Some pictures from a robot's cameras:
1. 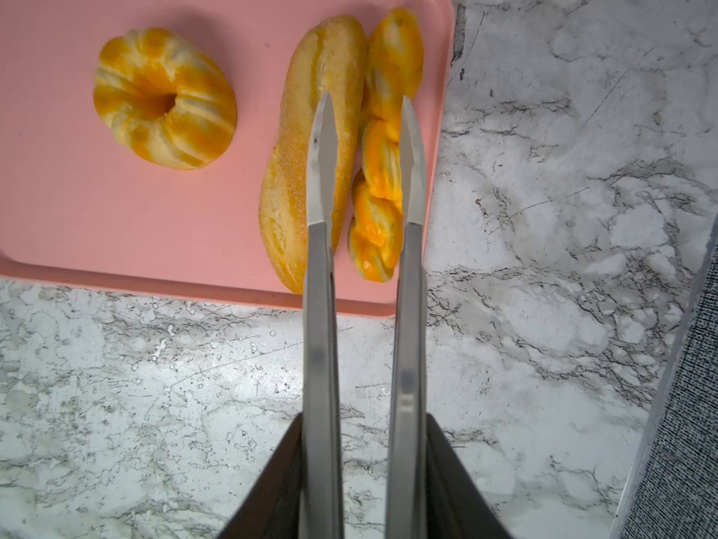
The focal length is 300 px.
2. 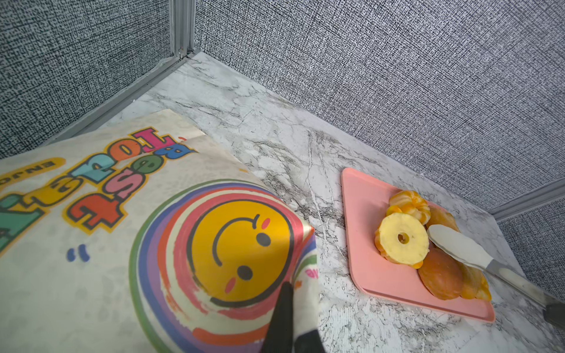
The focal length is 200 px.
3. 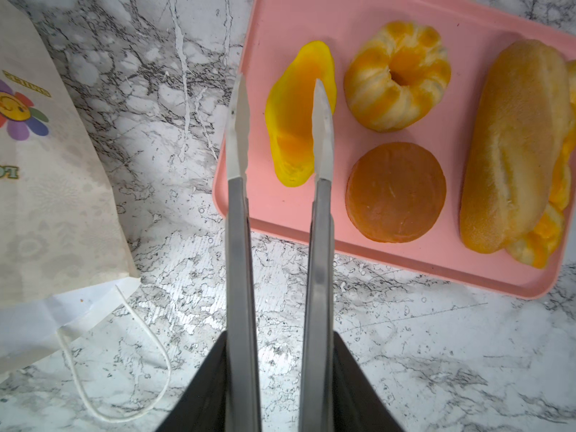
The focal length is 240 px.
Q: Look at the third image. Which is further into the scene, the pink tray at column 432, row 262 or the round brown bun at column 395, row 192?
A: pink tray
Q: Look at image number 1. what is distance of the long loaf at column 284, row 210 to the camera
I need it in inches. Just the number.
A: 8.7
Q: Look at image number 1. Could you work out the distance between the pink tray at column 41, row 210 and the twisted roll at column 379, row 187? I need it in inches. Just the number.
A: 11.4
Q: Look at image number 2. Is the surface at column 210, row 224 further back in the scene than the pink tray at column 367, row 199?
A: No
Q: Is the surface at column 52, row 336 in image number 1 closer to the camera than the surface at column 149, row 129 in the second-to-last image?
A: No
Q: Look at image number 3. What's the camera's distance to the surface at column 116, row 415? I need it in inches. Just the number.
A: 10.0
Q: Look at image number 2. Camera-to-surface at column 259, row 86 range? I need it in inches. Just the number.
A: 21.2
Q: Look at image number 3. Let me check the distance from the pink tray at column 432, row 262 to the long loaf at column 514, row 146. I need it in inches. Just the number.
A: 5.0
